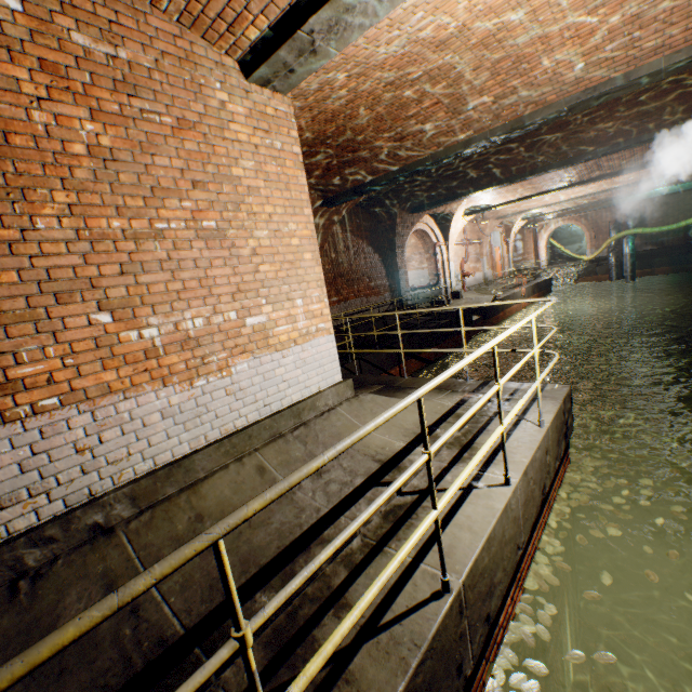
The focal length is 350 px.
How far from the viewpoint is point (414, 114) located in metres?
6.17

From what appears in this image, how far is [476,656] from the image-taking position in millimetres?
2367

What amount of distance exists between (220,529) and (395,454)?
2.86 m

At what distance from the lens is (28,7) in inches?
96.2

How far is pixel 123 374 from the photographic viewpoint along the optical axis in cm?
285

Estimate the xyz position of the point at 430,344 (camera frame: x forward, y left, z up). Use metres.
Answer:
(12.24, -3.00, 0.06)

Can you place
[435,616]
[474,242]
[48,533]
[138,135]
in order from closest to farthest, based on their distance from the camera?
[435,616] → [48,533] → [138,135] → [474,242]

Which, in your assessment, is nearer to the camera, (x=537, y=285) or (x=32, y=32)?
(x=32, y=32)

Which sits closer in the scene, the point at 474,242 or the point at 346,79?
the point at 346,79

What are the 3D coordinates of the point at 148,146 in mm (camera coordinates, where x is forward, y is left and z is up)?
(3010, 1717, 1735)

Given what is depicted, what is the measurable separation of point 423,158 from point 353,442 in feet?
25.9

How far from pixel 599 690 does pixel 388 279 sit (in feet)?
40.4

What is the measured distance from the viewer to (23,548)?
2311mm

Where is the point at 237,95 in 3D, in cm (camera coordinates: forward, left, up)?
(366, 115, 265)

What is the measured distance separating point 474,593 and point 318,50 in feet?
16.1

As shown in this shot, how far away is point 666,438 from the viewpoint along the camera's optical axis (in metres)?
12.5

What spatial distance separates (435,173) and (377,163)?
10.7 ft

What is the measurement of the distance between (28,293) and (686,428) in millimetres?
18285

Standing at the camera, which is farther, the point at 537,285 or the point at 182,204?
the point at 537,285

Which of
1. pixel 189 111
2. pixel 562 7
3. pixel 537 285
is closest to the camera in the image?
pixel 189 111

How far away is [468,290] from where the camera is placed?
20266 millimetres

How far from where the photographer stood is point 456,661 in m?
2.14

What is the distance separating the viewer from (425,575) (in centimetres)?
230
